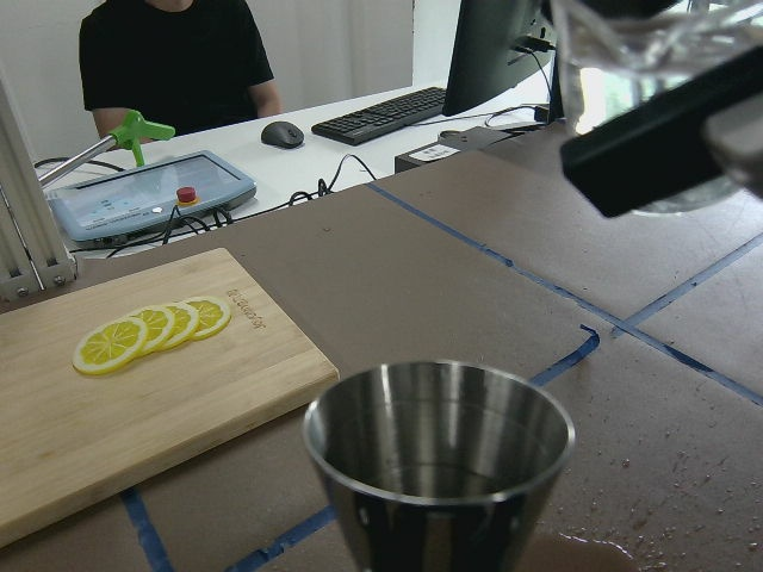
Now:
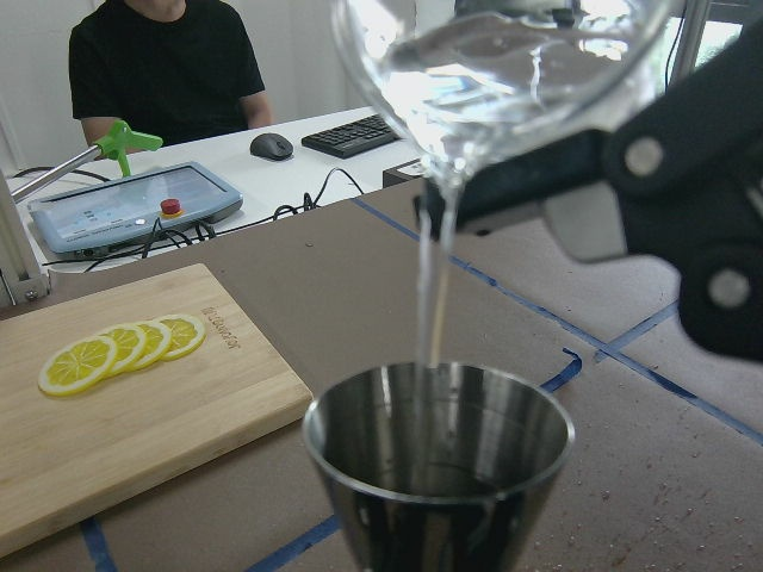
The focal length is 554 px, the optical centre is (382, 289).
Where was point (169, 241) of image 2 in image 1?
[188, 228]
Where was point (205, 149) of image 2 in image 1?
[217, 138]
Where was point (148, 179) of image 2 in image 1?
[162, 168]
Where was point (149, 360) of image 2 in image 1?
[179, 340]
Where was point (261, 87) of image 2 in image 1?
[270, 76]
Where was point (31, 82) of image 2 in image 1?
[40, 75]
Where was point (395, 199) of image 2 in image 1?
[408, 184]
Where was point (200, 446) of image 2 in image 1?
[233, 420]
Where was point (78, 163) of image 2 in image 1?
[93, 154]
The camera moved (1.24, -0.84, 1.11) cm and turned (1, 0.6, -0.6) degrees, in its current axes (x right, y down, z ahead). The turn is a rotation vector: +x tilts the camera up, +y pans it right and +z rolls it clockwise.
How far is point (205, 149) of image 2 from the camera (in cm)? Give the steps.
In image 1: (217, 138)
Lens distortion: small
Corrected for the turn = (217, 138) rotated by (-1, -0.6, 0.6) degrees = (213, 146)
Disparity in x = 213 - 205 = 8 px, too small to triangulate
Estimated depth ≈ 122.9 cm
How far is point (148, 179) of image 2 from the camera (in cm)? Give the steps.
In image 1: (162, 168)
Lens distortion: small
Corrected for the turn = (162, 168) rotated by (-1, -0.6, 0.6) degrees = (157, 175)
Disparity in x = 157 - 148 = 9 px, too small to triangulate
Estimated depth ≈ 100.3 cm
